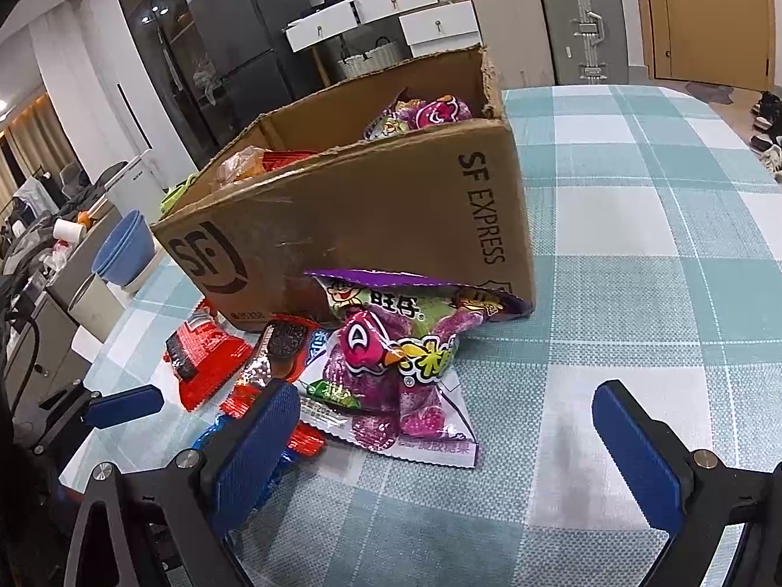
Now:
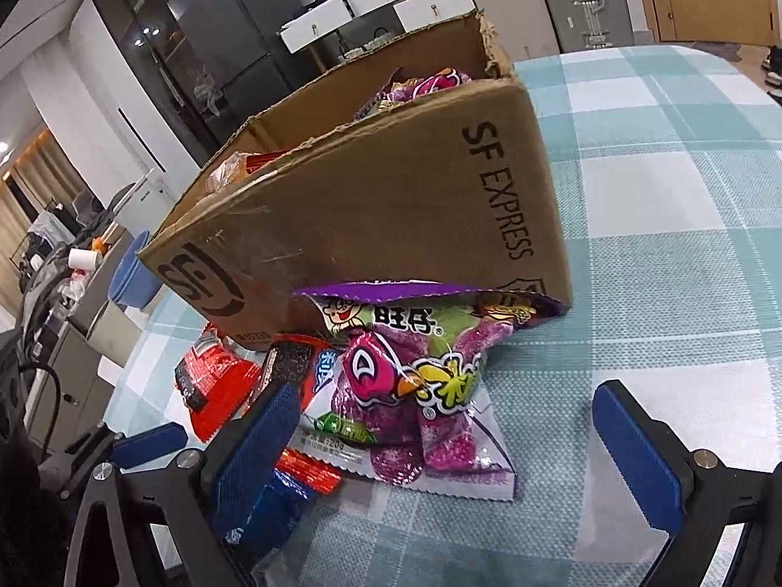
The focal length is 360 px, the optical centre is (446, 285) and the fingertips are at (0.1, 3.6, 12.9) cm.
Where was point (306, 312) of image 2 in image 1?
[307, 292]
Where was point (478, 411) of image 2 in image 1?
[448, 389]
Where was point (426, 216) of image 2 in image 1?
[421, 220]
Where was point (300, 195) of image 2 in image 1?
[318, 192]
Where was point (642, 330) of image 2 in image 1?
[594, 335]
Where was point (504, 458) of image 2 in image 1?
[468, 430]
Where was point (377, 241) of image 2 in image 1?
[377, 237]
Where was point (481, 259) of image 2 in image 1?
[461, 260]
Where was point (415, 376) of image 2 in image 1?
[400, 350]
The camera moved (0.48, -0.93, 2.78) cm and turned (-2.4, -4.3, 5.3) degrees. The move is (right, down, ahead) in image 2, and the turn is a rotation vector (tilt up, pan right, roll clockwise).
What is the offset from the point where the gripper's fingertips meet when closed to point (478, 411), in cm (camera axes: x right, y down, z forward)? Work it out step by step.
Same point in image 1: (448, 389)
Lens distortion: small
With the camera's turn undone = (448, 389) rotated by (2.4, 4.3, -5.3) degrees = (484, 371)
Disparity in y = 371 - 411 = -40 px
Pixels from centre = 371 - 285 = 86 px
Depth = (focal length * move down - pixels from centre * move ahead) / disparity = (360 * (-0.93) - 86 * 2.78) / (-40) = (-334.8 - 239.08) / (-40) = -573.88 / (-40) = 14.3 cm
Right of the camera: about 1.3 cm
Down from the camera: about 5.2 cm
From the fingertips = (right, down, depth) - fingertips = (1.3, 5.2, 14.3) - (0.1, 3.6, 12.9) = (1.2, 1.6, 1.4) cm
Would the fingertips close on that exact spot? no
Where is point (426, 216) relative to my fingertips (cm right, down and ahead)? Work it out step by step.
Same point in image 1: (421, 220)
Lens distortion: small
With the camera's turn undone = (421, 220) rotated by (2.4, 4.3, -5.3) degrees = (441, 206)
Disparity in x = 441 - 426 = 15 px
Pixels from centre = 441 - 446 = -5 px
Depth = (focal length * move right - pixels from centre * move ahead) / disparity = (360 * 0.48 - (-5) * 2.78) / 15 = (172.8 - (-13.9)) / 15 = 186.7 / 15 = 12.4 cm
Right of the camera = (x - centre x) * depth / focal length = (426 - 446) * 12.4 / 360 = -0.7 cm
Down from the camera = (y - centre y) * depth / focal length = (216 - 285) * 12.4 / 360 = -2.4 cm
From the fingertips = (right, down, depth) - fingertips = (-0.7, -2.4, 12.4) - (0.1, 3.6, 12.9) = (-0.8, -6.0, -0.5) cm
Would the fingertips close on that exact spot? no
